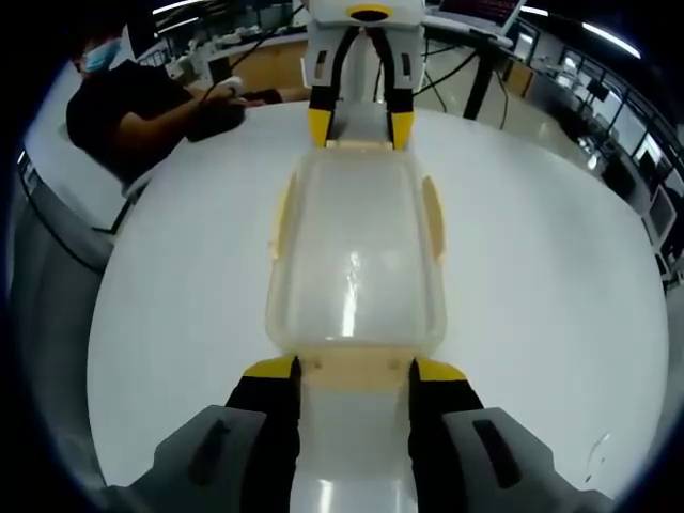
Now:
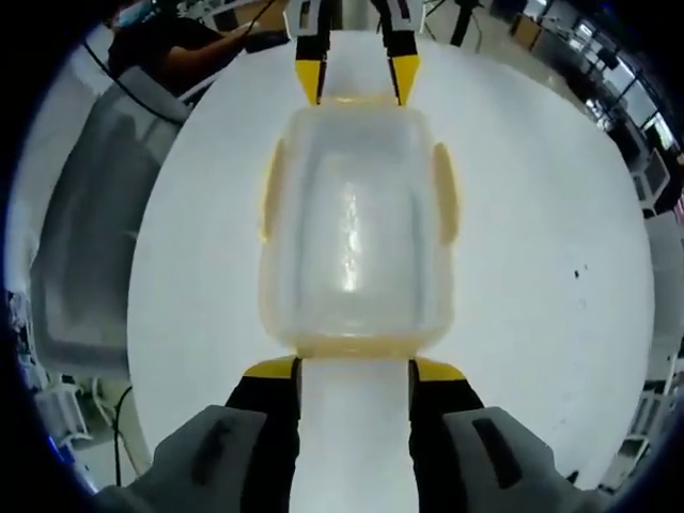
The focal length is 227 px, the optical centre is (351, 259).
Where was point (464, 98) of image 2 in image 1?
[523, 273]
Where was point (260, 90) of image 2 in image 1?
[170, 252]
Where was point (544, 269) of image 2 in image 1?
out of view
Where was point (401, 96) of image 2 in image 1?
moved
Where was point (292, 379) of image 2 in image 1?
on the gripper
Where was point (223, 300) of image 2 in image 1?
out of view
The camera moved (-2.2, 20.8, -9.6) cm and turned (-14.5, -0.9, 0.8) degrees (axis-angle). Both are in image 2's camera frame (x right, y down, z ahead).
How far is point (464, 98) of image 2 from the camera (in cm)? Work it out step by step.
Match in image 1: (523, 273)
Lens distortion: too large to triangulate
Depth ≈ 23.9 cm
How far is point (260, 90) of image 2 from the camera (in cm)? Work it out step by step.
Match in image 1: (170, 252)
Lens distortion: too large to triangulate
Depth ≈ 24.5 cm
